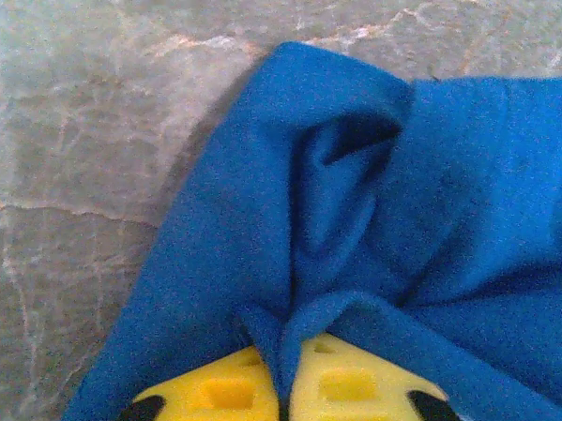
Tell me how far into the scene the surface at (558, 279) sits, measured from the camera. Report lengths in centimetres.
10.4 centimetres
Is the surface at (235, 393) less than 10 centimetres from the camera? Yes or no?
Yes
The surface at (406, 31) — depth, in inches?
3.9 inches
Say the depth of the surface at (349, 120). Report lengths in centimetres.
8.5 centimetres
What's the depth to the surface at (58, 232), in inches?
2.9 inches
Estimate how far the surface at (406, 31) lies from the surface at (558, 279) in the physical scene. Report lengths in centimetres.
8.2 centimetres
